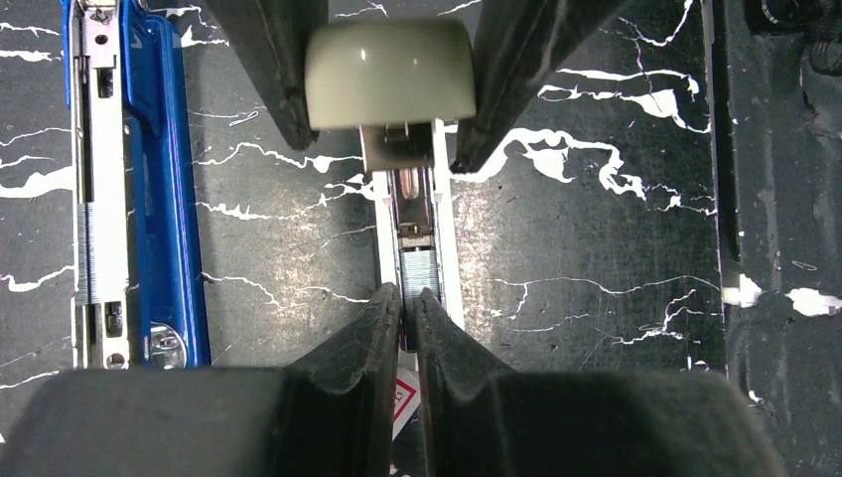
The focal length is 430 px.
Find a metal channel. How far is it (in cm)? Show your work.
Pixel: (100, 204)
Edges: (76, 184), (126, 183)
Size in the image = √((126 − 76)² + (184 − 183)²) = 50 px
Actual size ≈ 1.6 cm
Depth = focal length × actual size / size in the image = 430 × 1.6 / 50 = 13.8 cm
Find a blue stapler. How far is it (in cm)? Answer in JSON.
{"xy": [138, 300], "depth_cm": 13.8}
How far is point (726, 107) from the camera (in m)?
0.202
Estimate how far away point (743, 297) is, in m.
0.192
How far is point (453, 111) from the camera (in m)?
0.068
